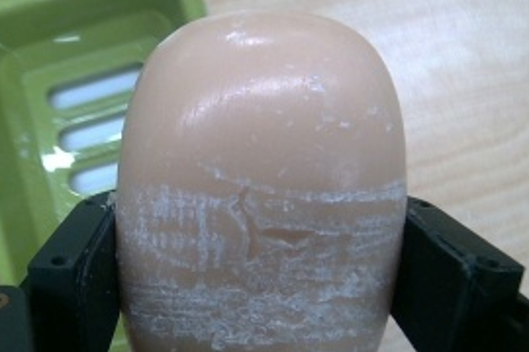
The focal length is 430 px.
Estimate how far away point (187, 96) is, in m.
0.070
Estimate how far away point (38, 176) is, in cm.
16.2
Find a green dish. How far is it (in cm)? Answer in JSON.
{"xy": [48, 51], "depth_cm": 16.7}
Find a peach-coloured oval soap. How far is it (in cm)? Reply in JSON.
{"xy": [261, 204], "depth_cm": 7.1}
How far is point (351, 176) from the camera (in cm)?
7.2
